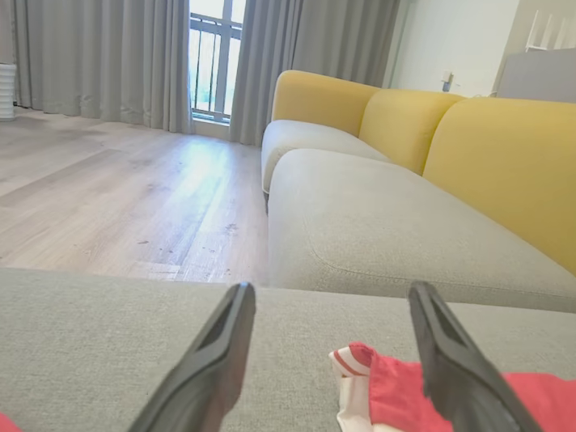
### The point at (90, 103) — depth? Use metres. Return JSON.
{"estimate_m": 3.529}

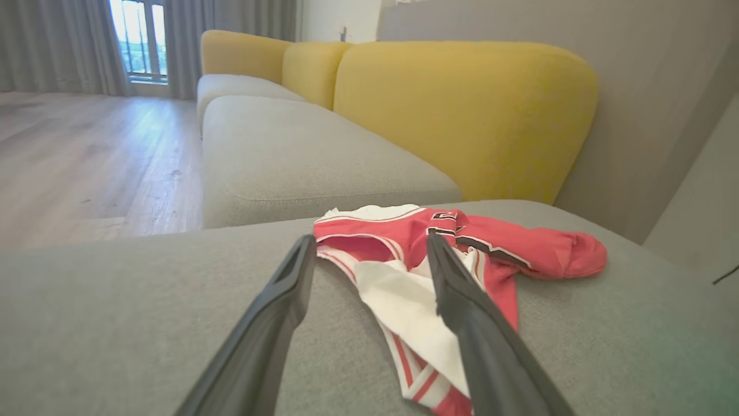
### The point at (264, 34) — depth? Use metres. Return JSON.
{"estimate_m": 2.929}

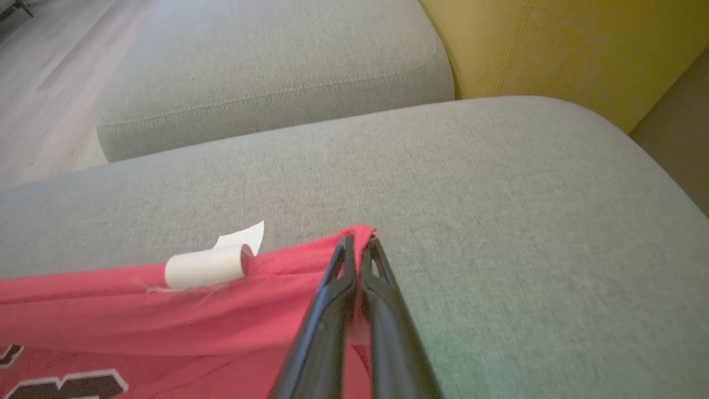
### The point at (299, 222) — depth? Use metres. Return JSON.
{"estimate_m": 0.198}

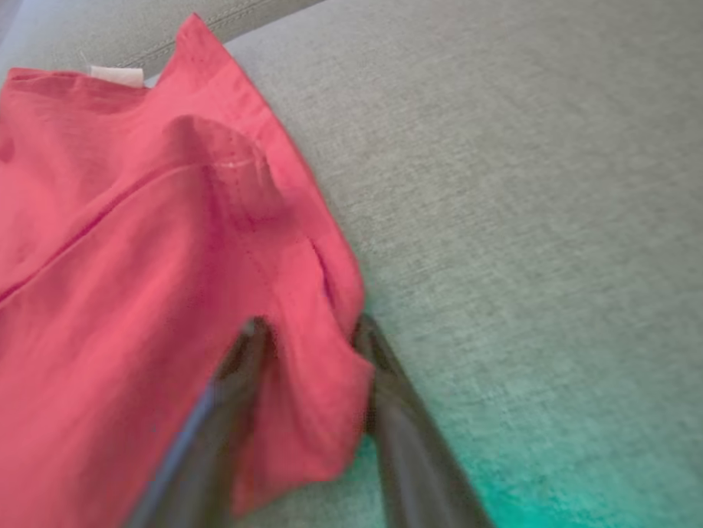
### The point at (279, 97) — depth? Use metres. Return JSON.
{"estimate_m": 0.167}

